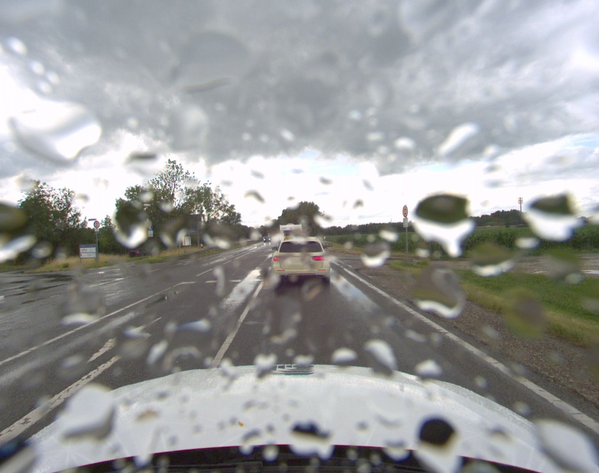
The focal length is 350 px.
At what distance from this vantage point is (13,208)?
137ft

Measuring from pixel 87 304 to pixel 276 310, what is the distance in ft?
16.3

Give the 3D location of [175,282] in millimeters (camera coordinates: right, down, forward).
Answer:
(-4570, 1661, 12503)

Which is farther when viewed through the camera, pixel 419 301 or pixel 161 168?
pixel 161 168

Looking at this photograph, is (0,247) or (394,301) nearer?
(394,301)

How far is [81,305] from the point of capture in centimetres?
862

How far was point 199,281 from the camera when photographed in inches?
492

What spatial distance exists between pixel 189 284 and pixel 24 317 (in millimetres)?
4916

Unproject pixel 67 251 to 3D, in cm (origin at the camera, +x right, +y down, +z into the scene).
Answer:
(-3141, 194, 4533)

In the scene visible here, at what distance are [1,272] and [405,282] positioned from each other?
1778 inches

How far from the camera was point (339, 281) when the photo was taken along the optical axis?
33.1 feet

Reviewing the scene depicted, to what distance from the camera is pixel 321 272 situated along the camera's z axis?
399 inches

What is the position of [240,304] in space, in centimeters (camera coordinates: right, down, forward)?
(-139, 155, 800)

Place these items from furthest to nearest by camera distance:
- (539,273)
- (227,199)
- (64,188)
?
(227,199) > (64,188) > (539,273)

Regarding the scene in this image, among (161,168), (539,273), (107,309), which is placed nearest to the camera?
(107,309)

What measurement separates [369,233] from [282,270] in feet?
149

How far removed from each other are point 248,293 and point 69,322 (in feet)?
13.5

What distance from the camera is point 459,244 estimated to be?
26.8 m

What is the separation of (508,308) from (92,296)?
1082cm

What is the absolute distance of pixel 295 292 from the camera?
9700 mm

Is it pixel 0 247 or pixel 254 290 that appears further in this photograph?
pixel 0 247

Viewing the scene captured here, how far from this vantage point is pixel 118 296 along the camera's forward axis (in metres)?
10.1

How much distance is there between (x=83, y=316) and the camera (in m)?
7.19
